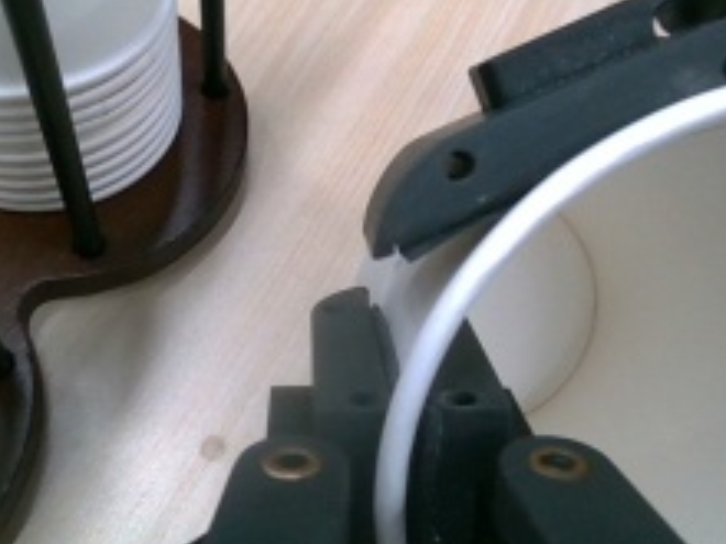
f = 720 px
Give the depth of the spot at (84, 410) relative to the camera.
a) 0.052 metres b) 0.029 metres c) 0.170 metres d) 0.094 metres
c)
Give the depth of the spot at (47, 446) relative to the camera.
a) 0.164 metres b) 0.054 metres c) 0.113 metres d) 0.078 metres
a)
Give the depth of the spot at (265, 265) relative to the camera.
a) 0.050 metres b) 0.025 metres c) 0.200 metres d) 0.100 metres
c)
Give the depth of the spot at (8, 479) relative to the camera.
a) 0.073 metres b) 0.035 metres c) 0.150 metres
c)
Give the depth of the spot at (486, 417) relative to the camera.
a) 0.046 metres b) 0.072 metres
b)
Give the depth of the spot at (18, 130) relative to the camera.
a) 0.154 metres b) 0.098 metres c) 0.039 metres d) 0.062 metres
a)
